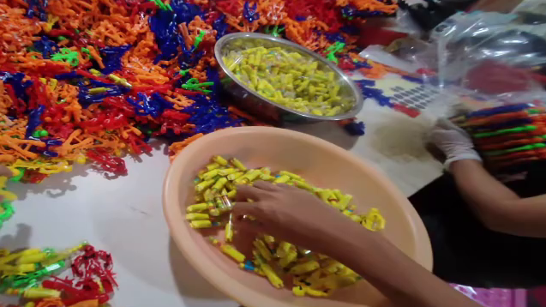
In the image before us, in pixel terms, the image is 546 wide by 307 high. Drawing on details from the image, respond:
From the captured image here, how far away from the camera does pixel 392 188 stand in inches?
19.94

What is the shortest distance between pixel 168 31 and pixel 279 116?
1.266 feet

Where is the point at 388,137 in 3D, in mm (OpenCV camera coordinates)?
(283, -57, 854)

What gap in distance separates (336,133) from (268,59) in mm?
300

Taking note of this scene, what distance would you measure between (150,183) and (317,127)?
0.466 meters

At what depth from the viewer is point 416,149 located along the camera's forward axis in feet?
2.816

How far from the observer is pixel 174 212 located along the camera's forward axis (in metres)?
0.313

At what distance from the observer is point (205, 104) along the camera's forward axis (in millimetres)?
573

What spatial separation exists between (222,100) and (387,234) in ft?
1.426

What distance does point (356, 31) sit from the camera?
1.223 metres

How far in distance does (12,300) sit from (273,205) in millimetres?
353

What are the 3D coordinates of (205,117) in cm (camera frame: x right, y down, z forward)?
(-13.4, -9.6, 53.4)

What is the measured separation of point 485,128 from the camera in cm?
78.7

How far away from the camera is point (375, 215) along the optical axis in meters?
0.483

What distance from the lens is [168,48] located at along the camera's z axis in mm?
609

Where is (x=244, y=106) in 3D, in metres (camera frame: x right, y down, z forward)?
(-0.064, -0.142, 0.621)

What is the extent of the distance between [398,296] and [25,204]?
0.489m

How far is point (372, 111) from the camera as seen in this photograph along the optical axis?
93.3 centimetres
